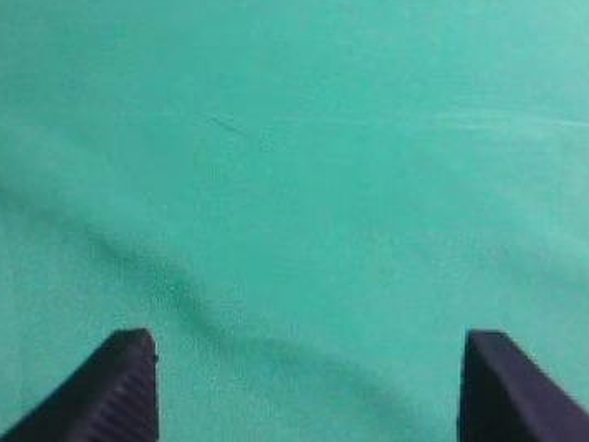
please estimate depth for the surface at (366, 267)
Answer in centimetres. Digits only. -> 27.8
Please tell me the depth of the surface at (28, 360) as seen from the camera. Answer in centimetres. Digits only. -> 24.4
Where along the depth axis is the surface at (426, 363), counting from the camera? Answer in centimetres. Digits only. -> 25.0
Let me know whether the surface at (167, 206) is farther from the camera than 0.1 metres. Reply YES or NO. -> YES
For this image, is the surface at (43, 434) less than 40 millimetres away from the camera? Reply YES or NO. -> NO
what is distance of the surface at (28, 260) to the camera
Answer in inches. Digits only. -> 10.7
